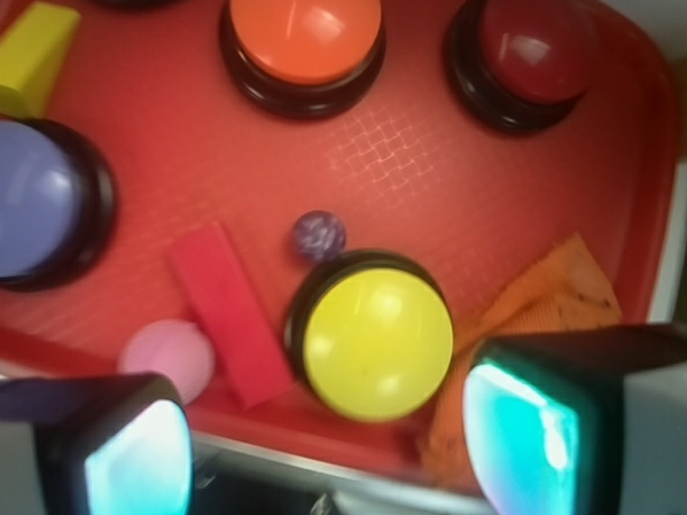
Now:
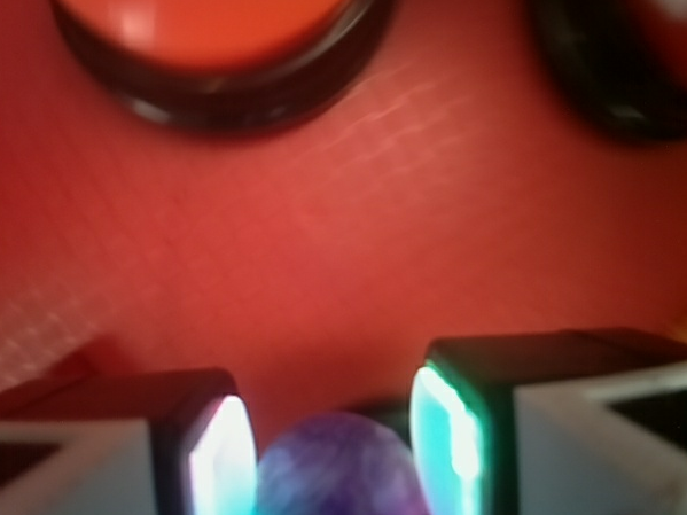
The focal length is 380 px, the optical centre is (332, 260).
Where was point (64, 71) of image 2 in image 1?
[217, 83]
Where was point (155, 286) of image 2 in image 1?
[255, 193]
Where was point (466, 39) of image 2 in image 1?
[415, 79]
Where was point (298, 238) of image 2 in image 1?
[330, 172]
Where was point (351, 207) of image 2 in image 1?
[357, 158]
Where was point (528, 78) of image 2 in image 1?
[447, 98]
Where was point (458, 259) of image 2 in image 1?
[413, 188]
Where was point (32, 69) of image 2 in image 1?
[199, 80]
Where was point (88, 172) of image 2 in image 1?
[226, 133]
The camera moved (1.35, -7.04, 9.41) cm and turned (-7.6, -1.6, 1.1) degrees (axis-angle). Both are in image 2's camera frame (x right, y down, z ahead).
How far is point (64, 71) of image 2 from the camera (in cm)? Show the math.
Same point in image 1: (217, 83)
Lens distortion: too large to triangulate
Depth ≈ 9.6 cm
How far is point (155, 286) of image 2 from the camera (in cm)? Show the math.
Same point in image 1: (255, 193)
Lens distortion: small
Without the rotation = (255, 193) rotated by (7.6, 1.6, -1.1) degrees = (262, 141)
Disparity in y = 141 − 286 = -145 px
Pixels from centre = 141 − 260 = -119 px
Depth = (focal length × move down − pixels from centre × move ahead) ÷ disparity = (380 × (-7.04) − (-119) × 9.41) ÷ (-145) = (-2675.2 − (-1119.79)) ÷ (-145) = -1555.41 ÷ (-145) = 10.7 cm
